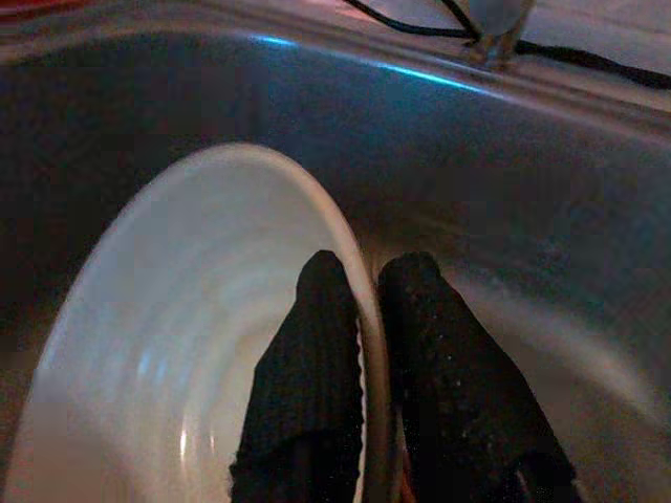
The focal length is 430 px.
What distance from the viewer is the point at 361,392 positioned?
64mm

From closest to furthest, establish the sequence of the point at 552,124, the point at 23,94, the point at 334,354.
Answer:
1. the point at 334,354
2. the point at 23,94
3. the point at 552,124

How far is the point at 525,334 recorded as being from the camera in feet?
1.19

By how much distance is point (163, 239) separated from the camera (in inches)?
6.63

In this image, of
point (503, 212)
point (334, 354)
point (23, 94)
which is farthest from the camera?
point (503, 212)

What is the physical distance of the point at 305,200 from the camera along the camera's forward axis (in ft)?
0.38

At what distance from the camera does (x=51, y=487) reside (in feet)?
0.50

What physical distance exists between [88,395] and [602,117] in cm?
33.8

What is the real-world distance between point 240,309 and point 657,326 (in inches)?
12.21

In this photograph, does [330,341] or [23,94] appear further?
[23,94]

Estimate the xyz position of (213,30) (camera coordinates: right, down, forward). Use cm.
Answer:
(-9.1, -16.0, 30.9)

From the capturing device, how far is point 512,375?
0.06 m

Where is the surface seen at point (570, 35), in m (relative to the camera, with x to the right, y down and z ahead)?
(0.190, -0.171, 0.336)

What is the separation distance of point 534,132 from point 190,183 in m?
0.25

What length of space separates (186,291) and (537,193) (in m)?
0.26

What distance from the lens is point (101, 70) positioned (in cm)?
27.1

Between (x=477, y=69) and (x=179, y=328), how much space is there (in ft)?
0.89

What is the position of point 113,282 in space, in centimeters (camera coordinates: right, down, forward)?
(-9.3, 1.5, 17.4)

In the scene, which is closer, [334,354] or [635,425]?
[334,354]

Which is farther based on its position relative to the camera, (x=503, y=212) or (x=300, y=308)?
(x=503, y=212)

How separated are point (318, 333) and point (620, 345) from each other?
350mm

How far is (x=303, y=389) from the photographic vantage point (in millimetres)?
59

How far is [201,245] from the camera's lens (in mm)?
164
